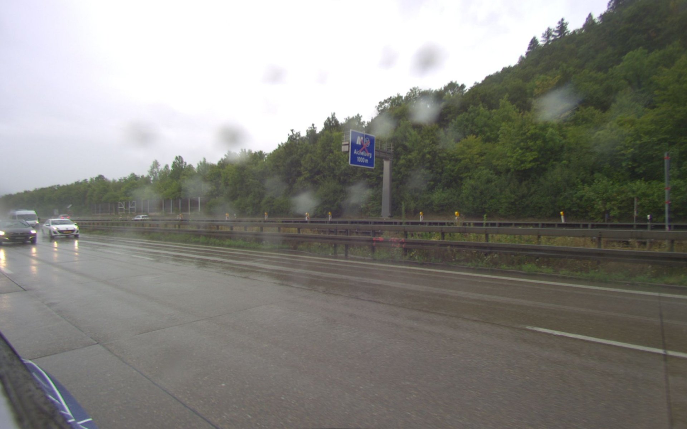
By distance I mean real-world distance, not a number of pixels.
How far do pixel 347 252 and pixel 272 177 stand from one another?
4425 cm

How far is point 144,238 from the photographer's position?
79.8ft

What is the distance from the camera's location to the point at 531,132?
3214cm

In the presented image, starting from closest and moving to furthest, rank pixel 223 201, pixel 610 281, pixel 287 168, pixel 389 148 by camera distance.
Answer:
1. pixel 610 281
2. pixel 389 148
3. pixel 287 168
4. pixel 223 201

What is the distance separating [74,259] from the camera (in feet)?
42.4

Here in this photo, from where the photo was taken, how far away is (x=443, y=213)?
1475 inches

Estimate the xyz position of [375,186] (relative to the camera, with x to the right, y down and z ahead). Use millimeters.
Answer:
(4605, -3201, 44050)

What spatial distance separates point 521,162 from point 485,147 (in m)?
7.99

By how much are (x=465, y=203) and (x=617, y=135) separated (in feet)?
44.1

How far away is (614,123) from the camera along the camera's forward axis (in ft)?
97.0

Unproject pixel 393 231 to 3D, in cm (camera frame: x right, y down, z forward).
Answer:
(205, 67, 1317)

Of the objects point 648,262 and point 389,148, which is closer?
point 648,262

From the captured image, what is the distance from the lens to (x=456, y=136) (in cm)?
4651

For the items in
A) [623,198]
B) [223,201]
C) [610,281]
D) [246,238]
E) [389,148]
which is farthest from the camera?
[223,201]

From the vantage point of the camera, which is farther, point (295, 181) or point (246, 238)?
point (295, 181)

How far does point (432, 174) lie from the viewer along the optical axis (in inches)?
1548

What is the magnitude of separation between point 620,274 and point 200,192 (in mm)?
70955

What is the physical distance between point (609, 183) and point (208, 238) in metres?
29.8

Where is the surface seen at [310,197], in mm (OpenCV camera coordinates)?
(-3904, -2205, 50104)

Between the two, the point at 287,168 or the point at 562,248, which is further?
the point at 287,168

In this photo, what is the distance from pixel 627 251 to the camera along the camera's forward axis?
8006mm

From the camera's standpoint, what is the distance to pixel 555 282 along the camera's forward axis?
860cm

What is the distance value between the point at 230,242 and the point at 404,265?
9.79 m
